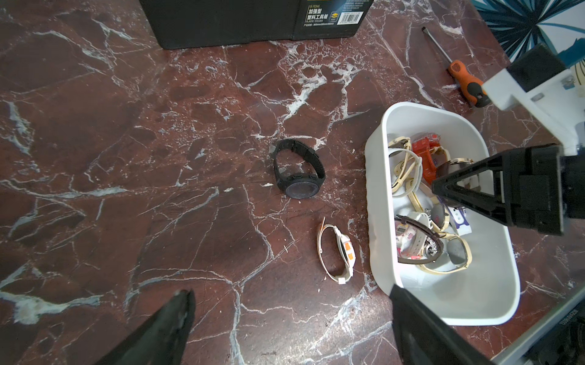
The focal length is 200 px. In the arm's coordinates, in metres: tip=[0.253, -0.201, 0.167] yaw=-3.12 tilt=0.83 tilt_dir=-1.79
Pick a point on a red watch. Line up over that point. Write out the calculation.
Red watch: pixel (426, 154)
Spot straight below the gripper: (259, 273)
Error right in the picture ≈ 0.225 m
Error up in the picture ≈ 0.146 m
Picture right, in the arm's axes = (cos(yaw), sin(yaw)) = (cos(-3.12), sin(-3.12)) = (-1.000, -0.022)
Picture up, in the arm's axes = (-sin(yaw), cos(yaw)) = (0.022, -1.000)
Move = error right × picture right + error up × picture up = 0.225 × (-1.000, -0.022) + 0.146 × (0.022, -1.000) = (-0.222, -0.151) m
Goal = tip + move = (0.253, -0.201) + (-0.222, -0.151) = (0.031, -0.352) m
Distance to move = √((-0.222)² + (-0.151)²) = 0.268 m
Lined up before the move (within 0.02 m)? 0.268 ≥ 0.02, so no
